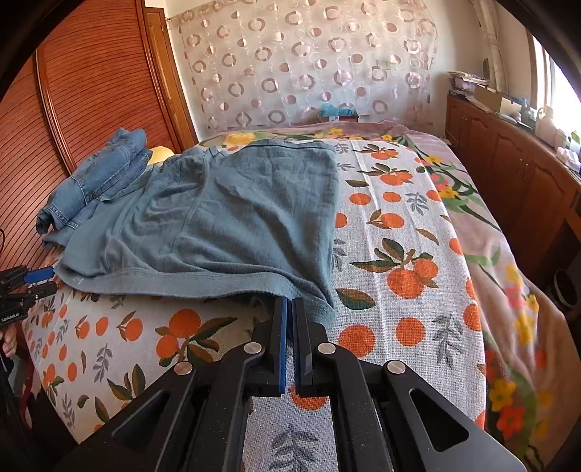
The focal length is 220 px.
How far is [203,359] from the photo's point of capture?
0.131m

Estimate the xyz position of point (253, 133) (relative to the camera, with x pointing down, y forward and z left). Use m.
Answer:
(-0.718, 1.229, 0.193)

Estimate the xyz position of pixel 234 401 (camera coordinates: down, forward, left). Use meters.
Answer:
(0.042, 0.054, 0.014)

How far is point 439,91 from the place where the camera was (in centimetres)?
124.7

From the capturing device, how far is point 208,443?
0.039 meters

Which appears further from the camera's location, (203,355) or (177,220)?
(177,220)

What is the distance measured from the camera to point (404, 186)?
223 millimetres

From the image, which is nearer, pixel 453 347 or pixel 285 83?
pixel 453 347

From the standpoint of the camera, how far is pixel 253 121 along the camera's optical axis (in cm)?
192.7

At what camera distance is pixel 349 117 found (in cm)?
158.0

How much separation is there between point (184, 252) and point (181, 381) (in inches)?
5.63

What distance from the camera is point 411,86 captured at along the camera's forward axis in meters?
1.315

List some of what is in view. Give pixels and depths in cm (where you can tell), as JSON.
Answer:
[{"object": "teal pants", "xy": [225, 222], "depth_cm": 20.6}, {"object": "patterned curtain", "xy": [301, 62], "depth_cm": 143.6}, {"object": "wooden wardrobe", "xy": [91, 84]}]

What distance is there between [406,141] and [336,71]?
42.31 inches

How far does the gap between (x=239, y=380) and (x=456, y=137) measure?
2130 mm

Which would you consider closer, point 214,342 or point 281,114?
point 214,342

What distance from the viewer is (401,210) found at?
0.648 feet

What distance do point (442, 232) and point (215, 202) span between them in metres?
0.227
